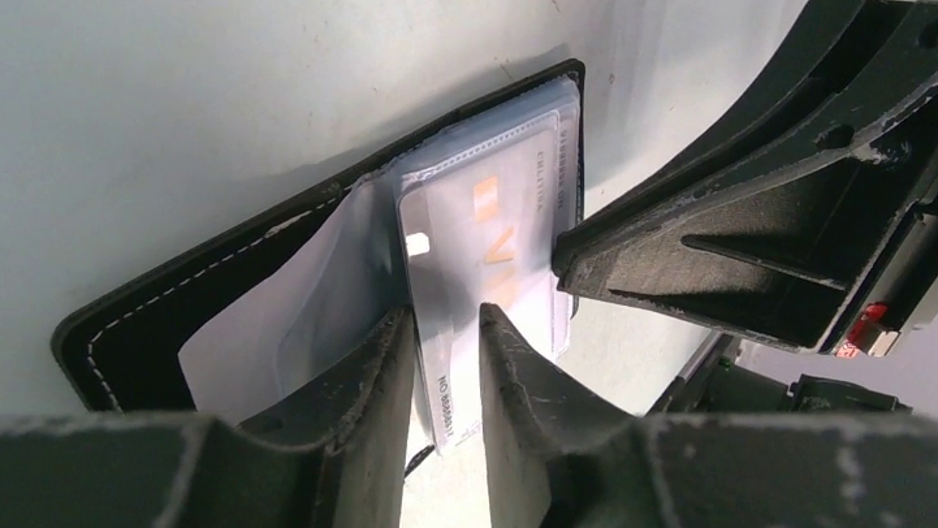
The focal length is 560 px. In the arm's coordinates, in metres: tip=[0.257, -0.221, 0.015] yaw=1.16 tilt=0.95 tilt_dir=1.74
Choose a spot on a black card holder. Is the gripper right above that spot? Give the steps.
Black card holder: pixel (119, 340)
Where the gripper would land: (432, 310)
Offset right in the image ≈ -0.072 m
Offset up in the image ≈ 0.025 m, ignoring height (the point only appears below the landing spot because of the viewpoint)
Image right, in the arm's axes = (cos(yaw), sin(yaw)) = (cos(1.16), sin(1.16)) = (0.399, 0.917)
Image up, in the arm's axes = (-sin(yaw), cos(yaw)) = (-0.917, 0.399)
Move = offset right * image right + offset up * image up = -0.072 * (0.399, 0.917) + 0.025 * (-0.917, 0.399) = (-0.052, -0.056) m
New position = tip + move = (0.257, -0.221) + (-0.052, -0.056) = (0.205, -0.277) m
Length of the move = sqrt((-0.052)^2 + (-0.056)^2) = 0.076 m
Lined up (within 0.02 m)? 0.076 >= 0.02, so no
